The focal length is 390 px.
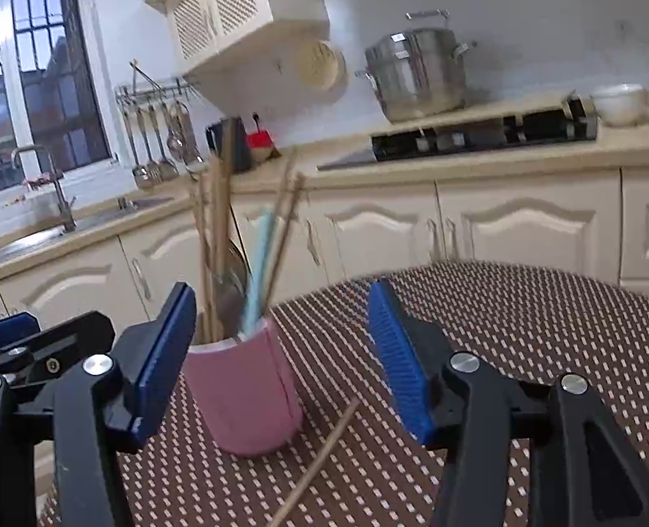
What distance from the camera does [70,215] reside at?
1272 mm

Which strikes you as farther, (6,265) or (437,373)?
(6,265)

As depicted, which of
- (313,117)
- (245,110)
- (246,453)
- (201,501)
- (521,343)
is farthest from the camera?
(245,110)

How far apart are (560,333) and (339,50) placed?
1.44 meters

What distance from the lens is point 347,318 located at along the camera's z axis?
464 mm

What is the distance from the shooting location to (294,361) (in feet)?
1.32

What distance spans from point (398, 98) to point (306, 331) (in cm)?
77.1

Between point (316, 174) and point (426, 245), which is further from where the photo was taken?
point (316, 174)

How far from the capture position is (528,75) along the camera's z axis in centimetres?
100.3

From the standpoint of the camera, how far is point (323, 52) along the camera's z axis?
1.45 m

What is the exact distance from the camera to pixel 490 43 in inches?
40.54

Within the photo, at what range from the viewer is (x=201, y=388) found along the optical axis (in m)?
0.25

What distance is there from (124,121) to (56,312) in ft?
3.28

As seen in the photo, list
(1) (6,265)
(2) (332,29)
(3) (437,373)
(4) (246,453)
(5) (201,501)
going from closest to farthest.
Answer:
(3) (437,373) < (5) (201,501) < (4) (246,453) < (1) (6,265) < (2) (332,29)

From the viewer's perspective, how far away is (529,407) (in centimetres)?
7.5

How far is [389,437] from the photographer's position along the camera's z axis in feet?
0.90

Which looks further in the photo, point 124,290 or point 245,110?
point 245,110

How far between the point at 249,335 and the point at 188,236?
1076mm

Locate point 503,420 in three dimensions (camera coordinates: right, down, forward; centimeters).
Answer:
(3.5, 3.2, 6.8)

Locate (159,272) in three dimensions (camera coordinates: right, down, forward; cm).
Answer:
(-52.5, 4.2, 118.2)

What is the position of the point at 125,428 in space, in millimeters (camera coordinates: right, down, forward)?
(-37, 35, 66)

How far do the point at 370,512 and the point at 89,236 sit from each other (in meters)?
1.09

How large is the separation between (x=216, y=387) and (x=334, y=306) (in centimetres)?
26.4
